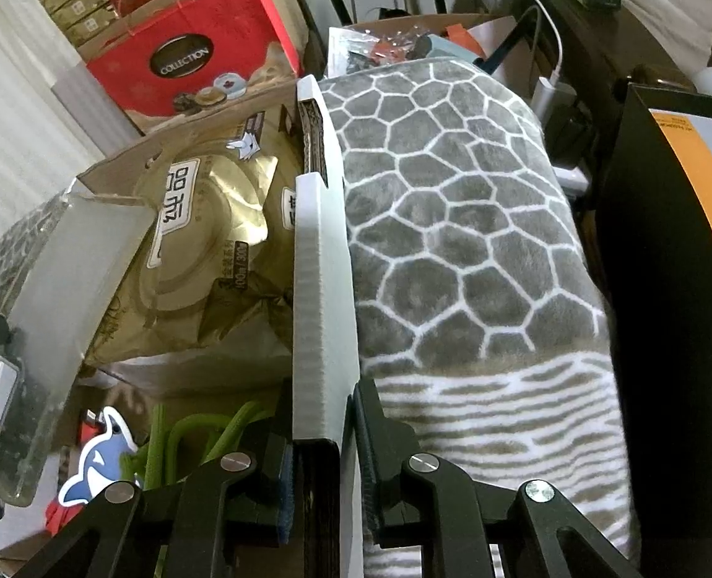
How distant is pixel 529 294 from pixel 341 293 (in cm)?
8.6

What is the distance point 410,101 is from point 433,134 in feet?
0.137

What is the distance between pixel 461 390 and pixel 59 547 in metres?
0.143

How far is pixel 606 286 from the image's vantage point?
0.198m

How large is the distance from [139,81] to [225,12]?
0.204m

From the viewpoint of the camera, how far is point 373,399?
4.25 inches

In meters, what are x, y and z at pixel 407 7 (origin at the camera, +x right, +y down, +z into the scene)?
(0.157, -0.760, 0.821)

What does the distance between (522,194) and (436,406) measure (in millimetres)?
119

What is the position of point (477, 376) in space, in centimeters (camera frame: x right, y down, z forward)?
(5.0, 3.6, 14.8)

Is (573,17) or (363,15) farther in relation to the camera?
(363,15)

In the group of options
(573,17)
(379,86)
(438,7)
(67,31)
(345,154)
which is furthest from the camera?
(438,7)

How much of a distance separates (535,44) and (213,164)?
2.018ft

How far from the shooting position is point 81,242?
154 mm

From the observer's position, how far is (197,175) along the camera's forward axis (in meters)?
0.144

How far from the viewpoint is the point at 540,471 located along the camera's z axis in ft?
0.402

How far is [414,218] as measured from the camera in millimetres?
193

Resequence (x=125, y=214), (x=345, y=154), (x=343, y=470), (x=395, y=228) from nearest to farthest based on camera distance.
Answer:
(x=343, y=470)
(x=125, y=214)
(x=395, y=228)
(x=345, y=154)

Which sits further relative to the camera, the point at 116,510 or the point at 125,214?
the point at 125,214

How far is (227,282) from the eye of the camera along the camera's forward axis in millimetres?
126

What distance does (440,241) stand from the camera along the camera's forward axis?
0.183 meters

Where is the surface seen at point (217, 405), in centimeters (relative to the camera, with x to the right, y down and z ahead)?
(-5.8, 5.0, 14.9)

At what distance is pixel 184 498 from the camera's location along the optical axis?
63 mm
